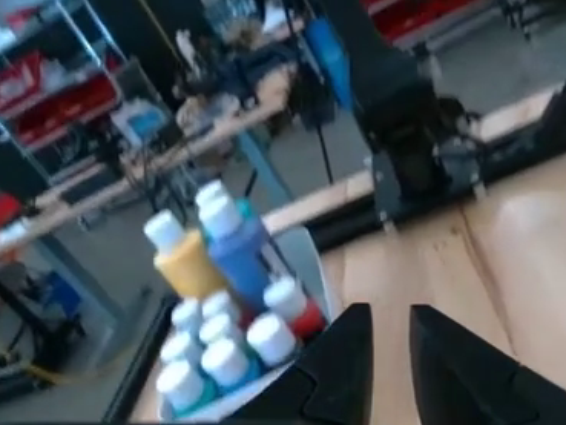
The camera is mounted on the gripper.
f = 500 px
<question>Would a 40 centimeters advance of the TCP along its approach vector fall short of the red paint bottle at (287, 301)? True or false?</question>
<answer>false</answer>
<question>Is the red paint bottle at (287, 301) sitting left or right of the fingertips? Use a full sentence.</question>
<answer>Relative to my fingers, the red paint bottle at (287, 301) is on my left.</answer>
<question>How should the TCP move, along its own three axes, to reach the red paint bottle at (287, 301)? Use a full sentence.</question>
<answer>Move 5.5 centimeters to the left, 10.8 centimeters down and 22.9 centimeters forward.</answer>
